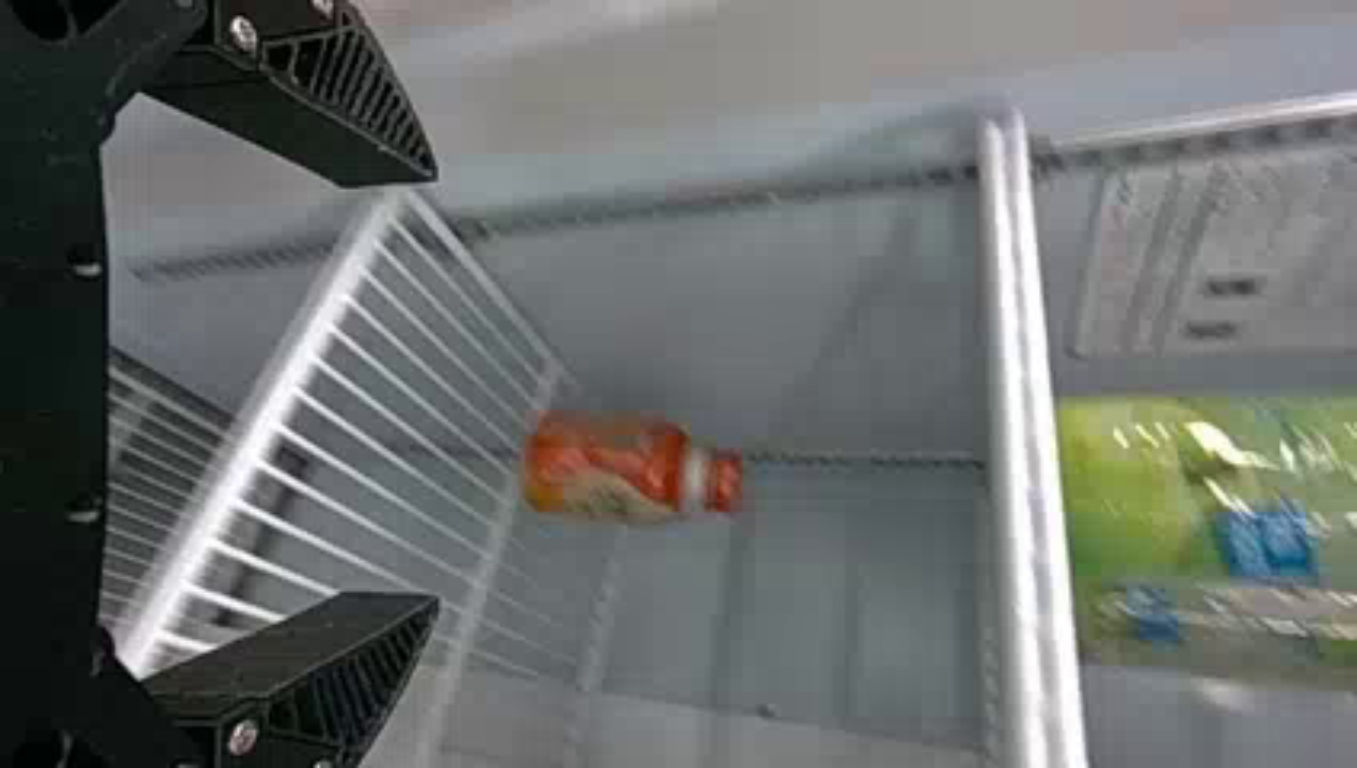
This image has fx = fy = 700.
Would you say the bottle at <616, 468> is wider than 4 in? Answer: nope
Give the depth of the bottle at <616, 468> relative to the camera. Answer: That's 15.9 in.
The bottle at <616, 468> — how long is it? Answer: That's around 5.0 in.
